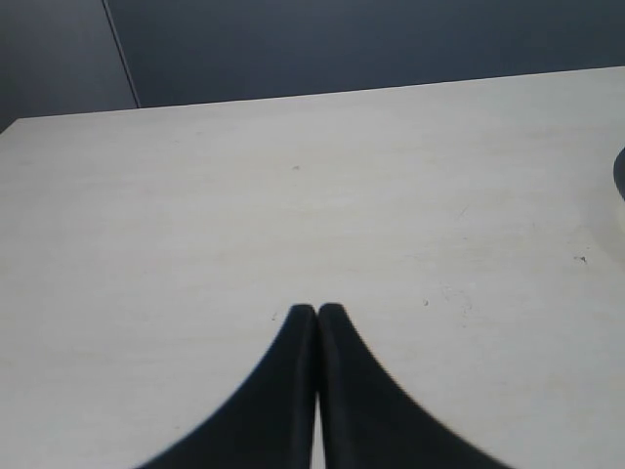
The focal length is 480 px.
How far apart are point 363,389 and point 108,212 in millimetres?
458

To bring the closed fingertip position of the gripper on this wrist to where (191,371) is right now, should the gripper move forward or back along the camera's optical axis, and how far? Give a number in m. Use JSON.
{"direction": "forward", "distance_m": 0.199}

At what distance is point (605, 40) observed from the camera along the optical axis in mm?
928

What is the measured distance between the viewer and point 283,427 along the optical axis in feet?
0.223

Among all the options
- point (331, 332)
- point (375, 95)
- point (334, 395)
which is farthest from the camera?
point (375, 95)

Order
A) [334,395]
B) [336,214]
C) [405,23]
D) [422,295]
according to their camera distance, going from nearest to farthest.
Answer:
[334,395]
[422,295]
[336,214]
[405,23]

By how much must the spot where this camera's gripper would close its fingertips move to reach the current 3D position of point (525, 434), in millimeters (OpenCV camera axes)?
(116, 89, 147)

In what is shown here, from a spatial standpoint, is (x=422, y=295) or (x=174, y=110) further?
(x=174, y=110)

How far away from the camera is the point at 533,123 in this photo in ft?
1.860

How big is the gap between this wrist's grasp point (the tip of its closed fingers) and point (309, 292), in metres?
0.252

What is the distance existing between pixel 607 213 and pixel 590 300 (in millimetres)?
116

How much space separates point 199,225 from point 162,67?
23.82 inches

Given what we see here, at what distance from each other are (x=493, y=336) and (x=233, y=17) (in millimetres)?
766

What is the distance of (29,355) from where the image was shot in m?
0.343

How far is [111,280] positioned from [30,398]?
0.110m

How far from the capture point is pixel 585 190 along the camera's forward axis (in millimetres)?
452

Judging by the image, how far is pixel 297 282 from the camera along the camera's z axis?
38.0cm

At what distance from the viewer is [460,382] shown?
0.968ft

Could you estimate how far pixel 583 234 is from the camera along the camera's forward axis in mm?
401

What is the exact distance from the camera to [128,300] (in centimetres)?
38.0

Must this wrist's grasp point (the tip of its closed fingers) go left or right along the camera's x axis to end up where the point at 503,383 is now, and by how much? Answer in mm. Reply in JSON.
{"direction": "right", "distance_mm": 115}

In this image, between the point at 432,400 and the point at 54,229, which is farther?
the point at 54,229

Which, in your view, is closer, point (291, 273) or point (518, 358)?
point (518, 358)

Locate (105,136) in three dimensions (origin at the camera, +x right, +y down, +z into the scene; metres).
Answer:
(-0.265, -0.099, 0.626)

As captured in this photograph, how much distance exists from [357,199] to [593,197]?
212mm

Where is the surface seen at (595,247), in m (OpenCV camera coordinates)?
(0.226, 0.028, 0.385)

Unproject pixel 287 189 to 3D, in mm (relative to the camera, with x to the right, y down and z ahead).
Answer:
(-24, -25, 495)
